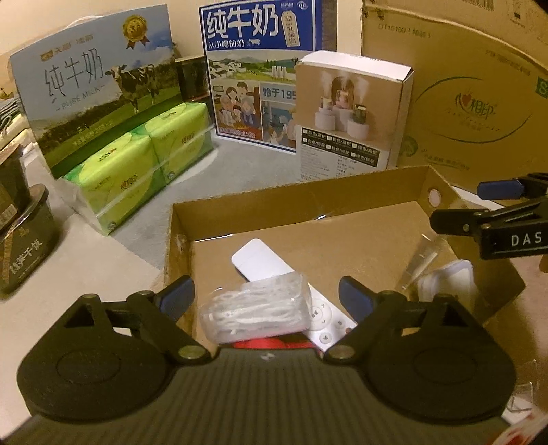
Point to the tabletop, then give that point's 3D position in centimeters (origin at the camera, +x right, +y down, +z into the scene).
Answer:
[86,274], at (-23.8, 7.5, 26.8)

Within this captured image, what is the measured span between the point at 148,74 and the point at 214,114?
17.1 centimetres

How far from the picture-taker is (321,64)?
9.81 inches

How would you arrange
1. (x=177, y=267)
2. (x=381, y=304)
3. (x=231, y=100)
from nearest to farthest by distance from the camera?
(x=381, y=304), (x=177, y=267), (x=231, y=100)

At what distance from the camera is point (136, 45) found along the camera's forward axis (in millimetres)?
288

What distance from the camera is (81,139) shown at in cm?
28.1

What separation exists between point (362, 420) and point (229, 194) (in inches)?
9.61

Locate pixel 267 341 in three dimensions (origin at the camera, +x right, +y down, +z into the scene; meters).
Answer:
(0.000, 0.092, 0.172)

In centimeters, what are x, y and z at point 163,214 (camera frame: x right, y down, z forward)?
(-14.8, -0.5, 34.3)

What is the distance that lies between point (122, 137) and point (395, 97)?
1.236 ft

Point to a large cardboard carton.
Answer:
[473, 96]

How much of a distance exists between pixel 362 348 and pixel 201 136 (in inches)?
16.71

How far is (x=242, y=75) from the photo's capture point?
0.389 m

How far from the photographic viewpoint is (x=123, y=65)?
288mm

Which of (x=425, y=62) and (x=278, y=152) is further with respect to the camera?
(x=278, y=152)

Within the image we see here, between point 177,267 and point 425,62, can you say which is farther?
point 425,62

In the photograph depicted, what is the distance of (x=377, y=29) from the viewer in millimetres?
274

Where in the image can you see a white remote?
(257,264)

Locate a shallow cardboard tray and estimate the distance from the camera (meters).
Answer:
(298, 195), 0.282 meters

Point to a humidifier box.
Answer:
(349, 113)

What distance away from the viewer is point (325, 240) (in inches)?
11.52

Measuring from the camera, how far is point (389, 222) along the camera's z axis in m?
0.306
